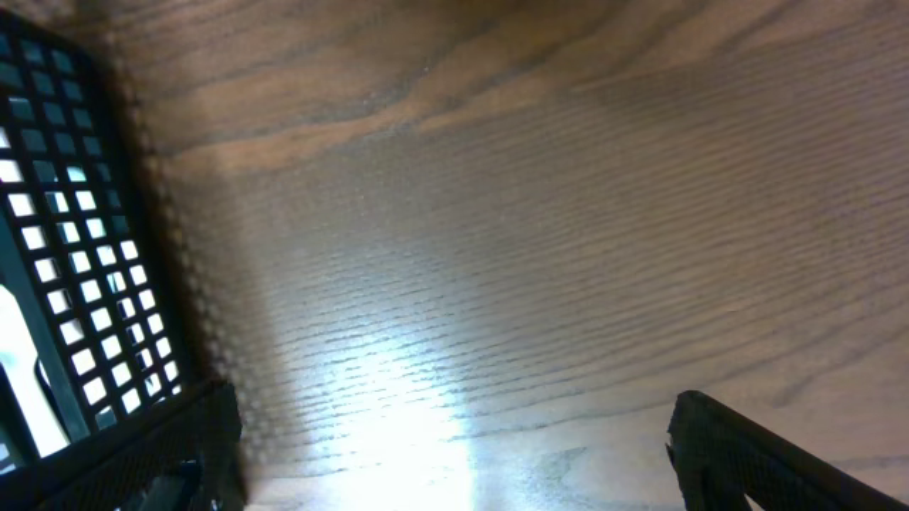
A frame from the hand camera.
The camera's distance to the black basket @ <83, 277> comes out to 182 millimetres.
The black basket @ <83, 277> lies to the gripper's left.
